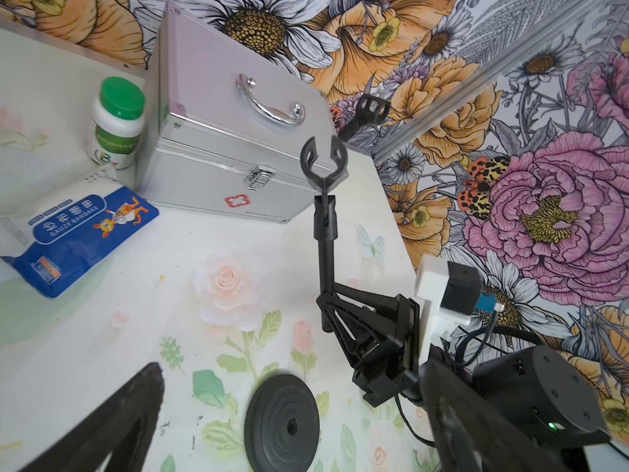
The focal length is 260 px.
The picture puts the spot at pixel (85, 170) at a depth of 30.8 centimeters.
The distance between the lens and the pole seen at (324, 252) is 28.8 centimeters.
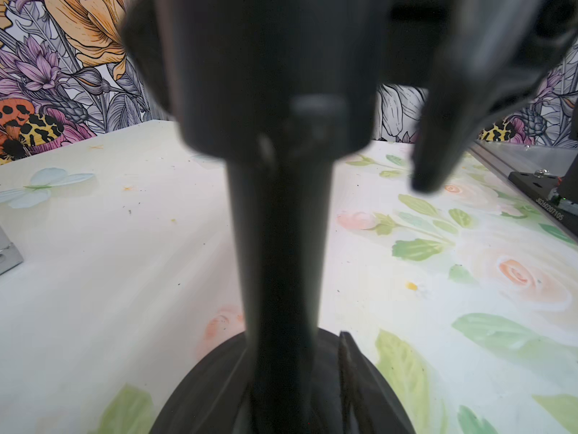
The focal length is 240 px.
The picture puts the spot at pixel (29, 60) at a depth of 41.5 centimeters.
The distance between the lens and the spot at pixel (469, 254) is 20.8 centimeters.
